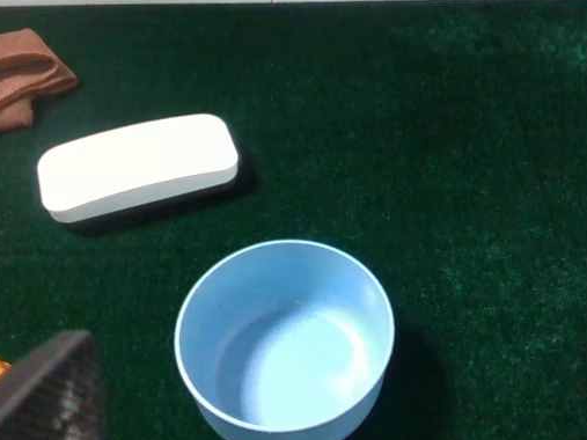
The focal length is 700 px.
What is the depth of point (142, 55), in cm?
62.0
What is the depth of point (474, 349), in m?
0.42
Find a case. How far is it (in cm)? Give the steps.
Pixel: (138, 166)
Opposite edges: (39, 190), (235, 143)
Size in the image = √((235 - 39)² + (190 - 143)²) = 202 px
Physical size ≈ 13.4 cm
Depth = focal length · physical size / size in the image = 700 · 13.4 / 202 = 46.4 cm
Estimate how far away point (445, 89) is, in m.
0.59
